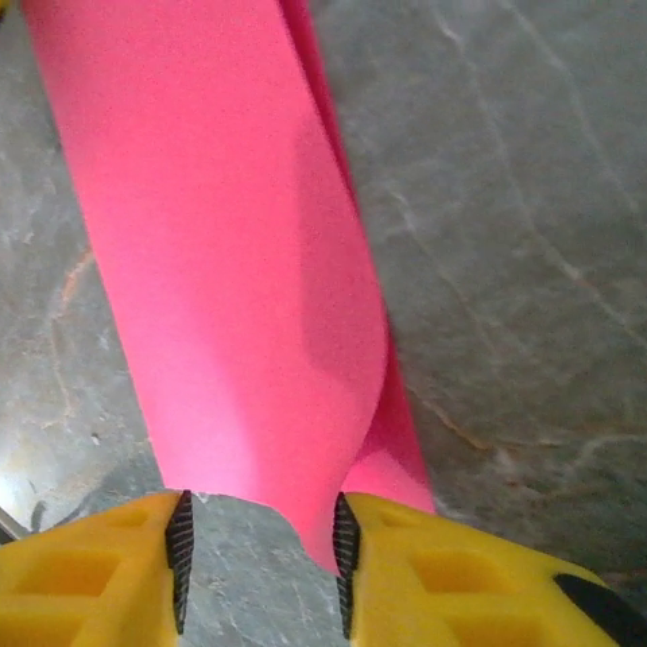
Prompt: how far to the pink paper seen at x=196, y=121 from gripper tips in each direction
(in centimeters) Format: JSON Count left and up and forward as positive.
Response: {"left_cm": 1.4, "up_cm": 6.1, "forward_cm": 4.8}

